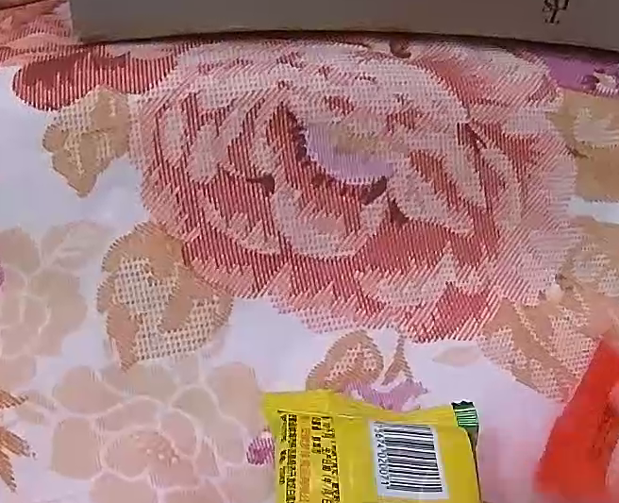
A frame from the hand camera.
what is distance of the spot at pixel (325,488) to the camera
approx. 14 centimeters
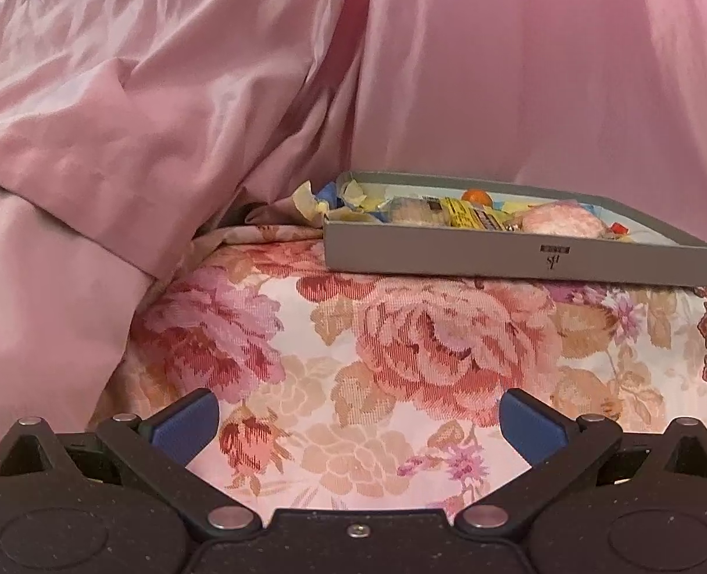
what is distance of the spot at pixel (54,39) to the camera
approx. 38 centimeters
